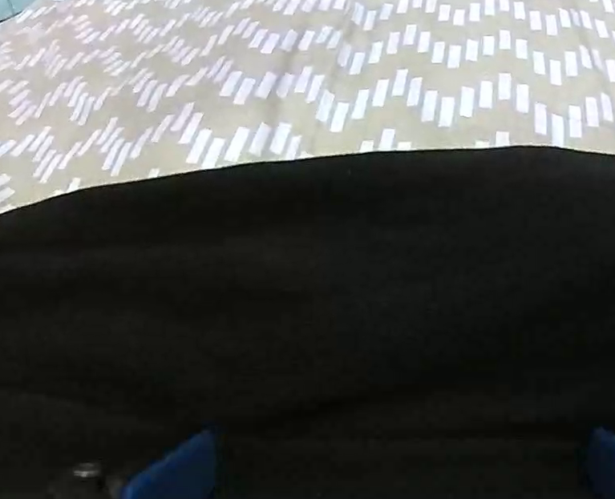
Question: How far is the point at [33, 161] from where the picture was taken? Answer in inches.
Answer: 9.3 inches

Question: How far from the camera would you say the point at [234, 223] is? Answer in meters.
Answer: 0.161 meters

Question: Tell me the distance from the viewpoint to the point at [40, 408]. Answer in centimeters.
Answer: 15.2 centimeters

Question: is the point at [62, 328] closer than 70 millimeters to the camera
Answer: No

